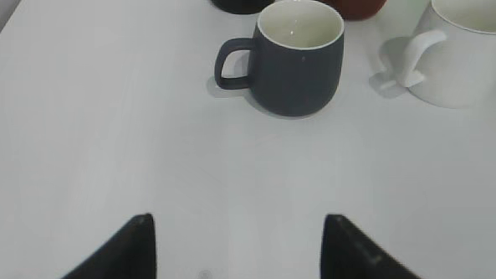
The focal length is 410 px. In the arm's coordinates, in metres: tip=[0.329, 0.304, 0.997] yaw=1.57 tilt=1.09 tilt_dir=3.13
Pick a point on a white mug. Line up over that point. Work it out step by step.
White mug: pixel (459, 47)
Where the gripper would land: below the picture
Offset right in the picture: about 0.200 m
Offset up in the picture: about 0.247 m
Picture right, in the arm's axes = (cos(yaw), sin(yaw)) = (cos(1.57), sin(1.57)) = (0.001, 1.000)
Picture up, in the arm's axes = (-sin(yaw), cos(yaw)) = (-1.000, 0.001)
Move = offset right * picture right + offset up * picture up = 0.200 * (0.001, 1.000) + 0.247 * (-1.000, 0.001) = (-0.247, 0.200) m
Goal = tip + move = (0.329, 0.304) + (-0.247, 0.200) = (0.082, 0.504) m
Distance to move = sqrt((-0.247)^2 + 0.200^2) = 0.318 m
Lined up to begin with (within 0.02 m)? 0.318 >= 0.02, so no
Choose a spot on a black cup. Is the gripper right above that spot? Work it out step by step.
Black cup: pixel (295, 59)
Where the gripper would land: below the picture
Offset right in the picture: about 0.054 m
Offset up in the picture: about 0.227 m
Picture right, in the arm's axes = (cos(yaw), sin(yaw)) = (cos(1.57), sin(1.57)) = (0.001, 1.000)
Picture up, in the arm's axes = (-sin(yaw), cos(yaw)) = (-1.000, 0.001)
Move = offset right * picture right + offset up * picture up = 0.054 * (0.001, 1.000) + 0.227 * (-1.000, 0.001) = (-0.227, 0.054) m
Goal = tip + move = (0.329, 0.304) + (-0.227, 0.054) = (0.102, 0.358) m
Distance to move = sqrt((-0.227)^2 + 0.054^2) = 0.233 m
Lined up (within 0.02 m)? 0.233 >= 0.02, so no
